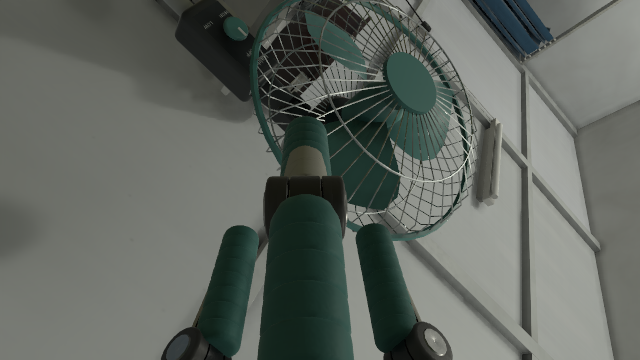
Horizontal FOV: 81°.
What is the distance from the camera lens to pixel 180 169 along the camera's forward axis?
2.590 feet

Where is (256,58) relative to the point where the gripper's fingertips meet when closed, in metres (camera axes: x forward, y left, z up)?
(0.246, 0.059, 0.138)

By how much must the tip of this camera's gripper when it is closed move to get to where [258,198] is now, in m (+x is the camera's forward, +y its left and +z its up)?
(0.748, 0.139, -0.027)

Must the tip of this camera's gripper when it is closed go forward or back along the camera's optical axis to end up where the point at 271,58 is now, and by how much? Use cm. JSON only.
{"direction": "forward", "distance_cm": 37.9}

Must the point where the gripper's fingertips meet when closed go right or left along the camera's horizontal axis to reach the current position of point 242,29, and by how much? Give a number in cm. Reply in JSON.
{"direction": "left", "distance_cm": 9.3}

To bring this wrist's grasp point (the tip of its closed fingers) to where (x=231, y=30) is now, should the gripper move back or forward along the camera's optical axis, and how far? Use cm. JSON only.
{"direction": "forward", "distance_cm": 33.5}

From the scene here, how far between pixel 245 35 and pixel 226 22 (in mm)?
27

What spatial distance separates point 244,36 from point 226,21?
0.027 metres

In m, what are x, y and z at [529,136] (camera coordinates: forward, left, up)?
(2.216, -1.230, 0.255)

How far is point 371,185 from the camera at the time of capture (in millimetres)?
402

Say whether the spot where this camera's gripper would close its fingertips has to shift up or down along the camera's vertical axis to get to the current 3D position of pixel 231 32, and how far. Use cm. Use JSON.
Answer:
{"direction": "up", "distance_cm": 19.8}

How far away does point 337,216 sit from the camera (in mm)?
72

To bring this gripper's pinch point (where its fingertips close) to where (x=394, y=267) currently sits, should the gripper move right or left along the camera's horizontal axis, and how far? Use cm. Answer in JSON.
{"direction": "right", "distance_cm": 3.0}

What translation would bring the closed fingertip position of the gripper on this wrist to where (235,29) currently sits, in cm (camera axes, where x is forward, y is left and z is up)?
(33.9, 10.1, 20.4)

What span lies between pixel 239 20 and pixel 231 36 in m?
0.027

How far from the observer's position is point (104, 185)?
684mm

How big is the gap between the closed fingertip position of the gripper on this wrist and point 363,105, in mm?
322

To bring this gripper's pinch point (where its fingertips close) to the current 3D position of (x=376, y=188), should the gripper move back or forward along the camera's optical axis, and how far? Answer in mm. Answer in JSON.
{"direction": "forward", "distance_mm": 270}

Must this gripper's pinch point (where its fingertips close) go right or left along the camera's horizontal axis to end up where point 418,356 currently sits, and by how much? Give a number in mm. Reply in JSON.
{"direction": "right", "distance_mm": 32}

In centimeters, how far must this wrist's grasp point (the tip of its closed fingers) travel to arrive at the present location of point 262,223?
74.1
